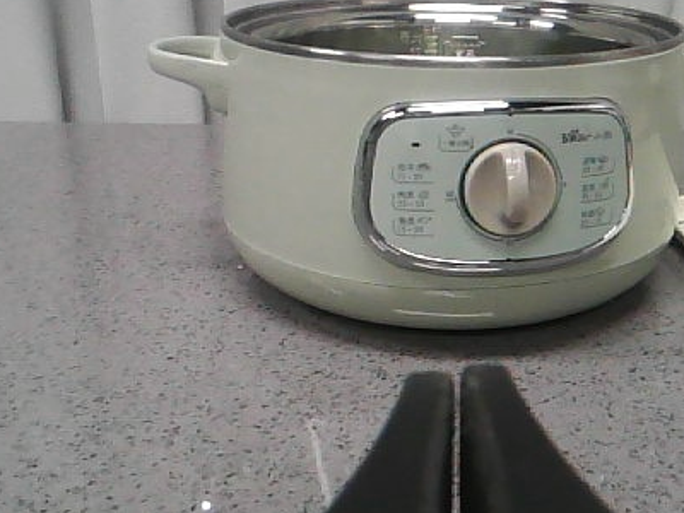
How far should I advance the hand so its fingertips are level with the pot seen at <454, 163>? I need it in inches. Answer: around 9 in
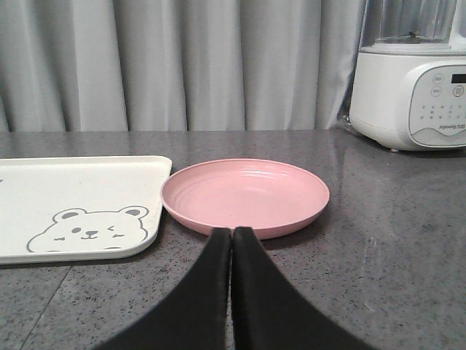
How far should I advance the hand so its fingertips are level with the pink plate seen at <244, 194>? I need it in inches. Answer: around 12 in
